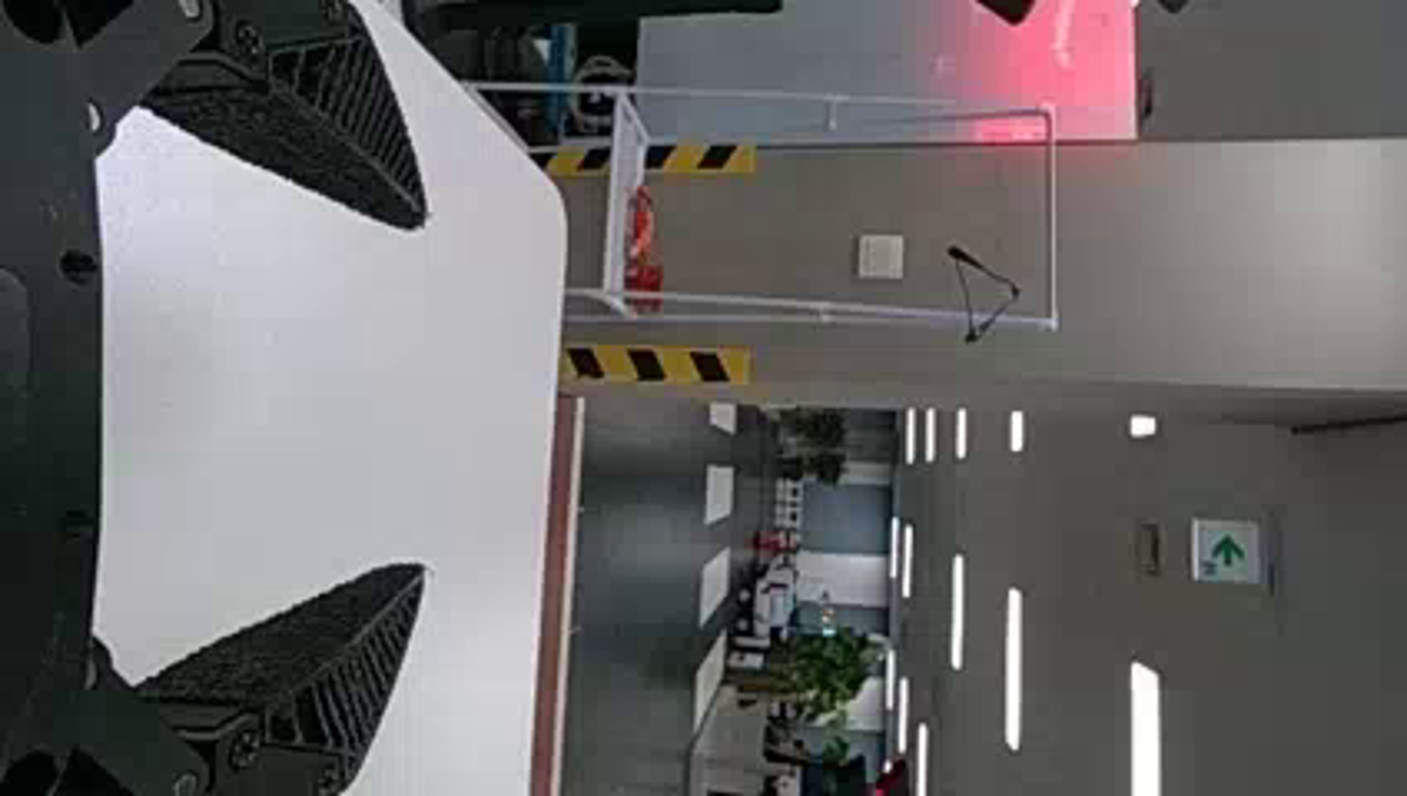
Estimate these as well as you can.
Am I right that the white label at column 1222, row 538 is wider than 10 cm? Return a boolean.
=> True
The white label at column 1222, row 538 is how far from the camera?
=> About 265.6 cm
